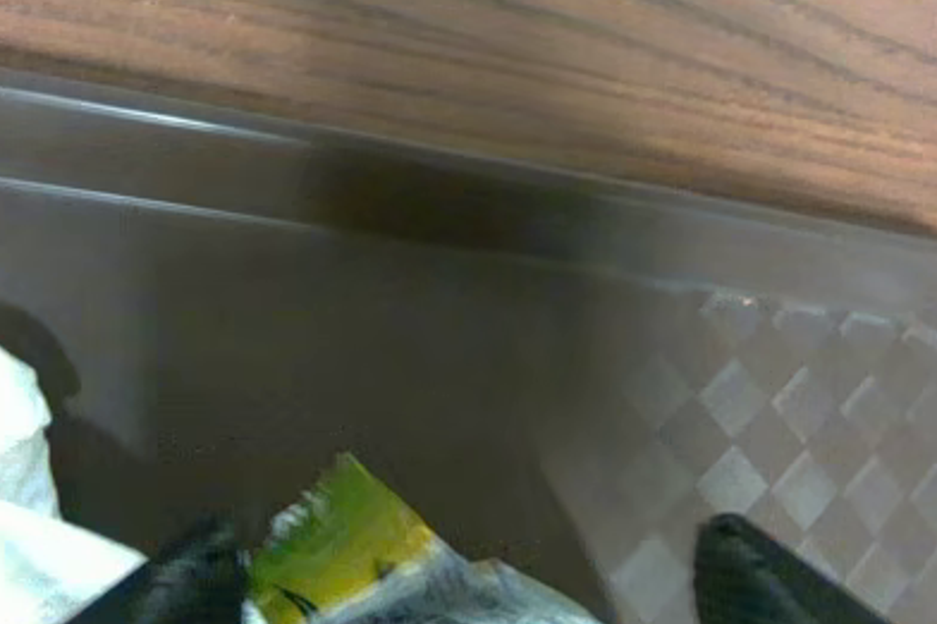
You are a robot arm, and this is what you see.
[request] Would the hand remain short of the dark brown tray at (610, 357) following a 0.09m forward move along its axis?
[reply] Nope.
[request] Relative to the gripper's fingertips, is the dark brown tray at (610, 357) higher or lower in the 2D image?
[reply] Higher.
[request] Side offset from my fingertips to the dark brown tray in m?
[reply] 0.029m to the right.
